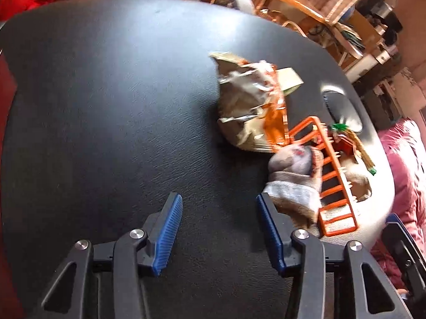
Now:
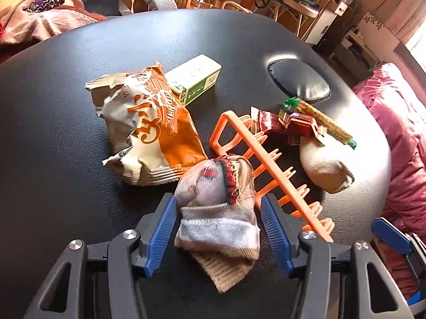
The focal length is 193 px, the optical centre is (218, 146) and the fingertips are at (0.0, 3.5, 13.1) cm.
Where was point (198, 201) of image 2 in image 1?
[292, 169]
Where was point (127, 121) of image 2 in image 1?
[257, 96]
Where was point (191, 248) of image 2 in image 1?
[276, 204]
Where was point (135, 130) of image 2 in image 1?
[262, 105]
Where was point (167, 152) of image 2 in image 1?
[266, 130]
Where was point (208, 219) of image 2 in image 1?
[295, 183]
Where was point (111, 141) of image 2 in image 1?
[227, 106]
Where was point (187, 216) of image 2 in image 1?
[281, 178]
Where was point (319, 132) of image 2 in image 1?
[356, 153]
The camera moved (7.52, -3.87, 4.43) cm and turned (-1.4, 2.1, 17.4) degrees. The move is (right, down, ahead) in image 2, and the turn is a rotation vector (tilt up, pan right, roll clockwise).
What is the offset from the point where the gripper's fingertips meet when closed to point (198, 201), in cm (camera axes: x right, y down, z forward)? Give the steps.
In image 1: (292, 169)
Lens distortion: small
Corrected for the turn = (292, 169) rotated by (1.4, -2.1, -17.4) degrees = (287, 142)
Parallax in x = 287 - 198 = 89 px
Pixels from centre = 287 - 218 = 69 px
Depth = (focal length × move right - pixels from centre × move ahead) / parallax = (193 × 7.52 - 69 × 4.43) / 89 = (1451.36 - 305.67) / 89 = 1145.69 / 89 = 12.9 cm
Right of the camera ≈ -1.4 cm
Down from the camera ≈ 3.8 cm
Offset = (right, down, depth) - fingertips = (-1.4, 3.8, 12.9) - (0.0, 3.5, 13.1) = (-1.4, 0.3, -0.2) cm
Would closing now pinch that exact spot? yes
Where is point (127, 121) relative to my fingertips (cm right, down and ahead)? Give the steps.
In image 1: (257, 96)
Lens distortion: too large to triangulate
Depth ≈ 12.2 cm
Right of the camera ≈ -6.3 cm
Down from the camera ≈ -1.7 cm
Offset = (right, down, depth) - fingertips = (-6.3, -1.7, 12.2) - (0.0, 3.5, 13.1) = (-6.3, -5.2, -0.9) cm
Would closing now pinch that exact spot? no
